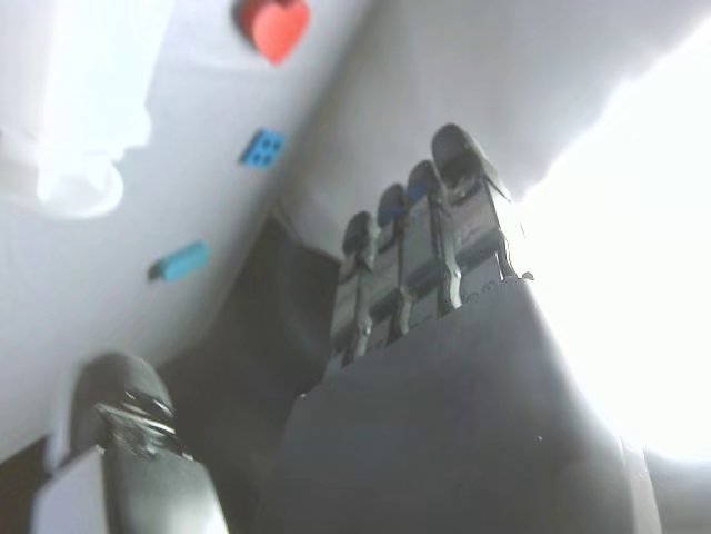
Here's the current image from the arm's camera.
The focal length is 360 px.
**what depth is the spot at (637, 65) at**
~40.7 cm.

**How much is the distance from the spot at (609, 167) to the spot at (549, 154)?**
~7.3 cm.

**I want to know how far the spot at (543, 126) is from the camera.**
~45.2 cm.

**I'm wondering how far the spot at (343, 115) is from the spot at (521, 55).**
~23.1 cm.

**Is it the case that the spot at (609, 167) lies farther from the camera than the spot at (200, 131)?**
Yes.

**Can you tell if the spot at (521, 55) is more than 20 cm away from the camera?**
Yes.

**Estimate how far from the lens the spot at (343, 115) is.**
~49.7 cm.

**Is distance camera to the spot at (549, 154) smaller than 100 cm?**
Yes.

